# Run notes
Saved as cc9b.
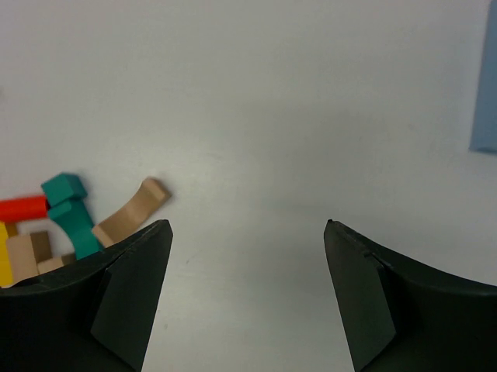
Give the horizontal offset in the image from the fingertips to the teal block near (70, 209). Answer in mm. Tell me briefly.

Just about 165 mm left.

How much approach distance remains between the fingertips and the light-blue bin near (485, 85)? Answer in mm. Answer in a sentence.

It's 192 mm.

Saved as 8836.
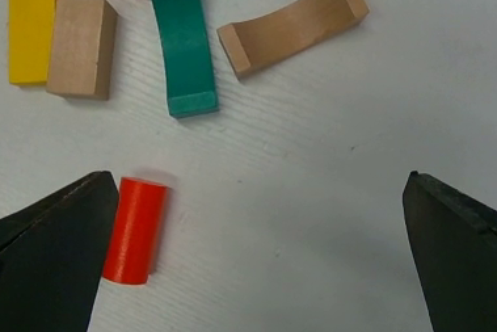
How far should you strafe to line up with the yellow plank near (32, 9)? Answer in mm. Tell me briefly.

119 mm left, approximately.

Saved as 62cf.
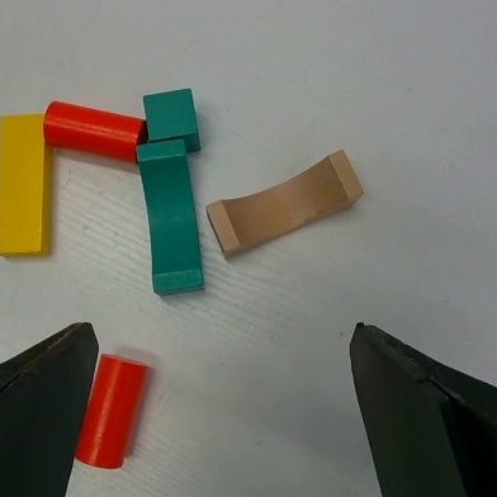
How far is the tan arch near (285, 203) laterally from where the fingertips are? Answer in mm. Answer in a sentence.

I'd say 33 mm right.

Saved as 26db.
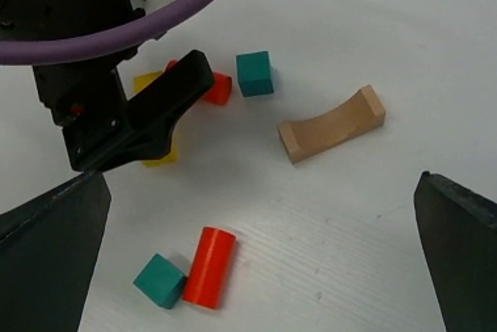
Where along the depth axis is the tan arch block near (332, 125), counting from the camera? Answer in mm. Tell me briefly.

Approximately 381 mm.

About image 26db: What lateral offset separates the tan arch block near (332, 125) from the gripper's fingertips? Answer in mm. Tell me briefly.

54 mm right, roughly.

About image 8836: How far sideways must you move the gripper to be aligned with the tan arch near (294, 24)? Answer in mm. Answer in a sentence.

My estimate is 19 mm right.

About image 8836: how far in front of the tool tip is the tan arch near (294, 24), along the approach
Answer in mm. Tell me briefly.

Estimated 135 mm.

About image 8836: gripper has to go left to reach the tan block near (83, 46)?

yes

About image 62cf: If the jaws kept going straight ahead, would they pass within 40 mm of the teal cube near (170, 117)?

yes

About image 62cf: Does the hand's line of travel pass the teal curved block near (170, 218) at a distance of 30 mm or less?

no

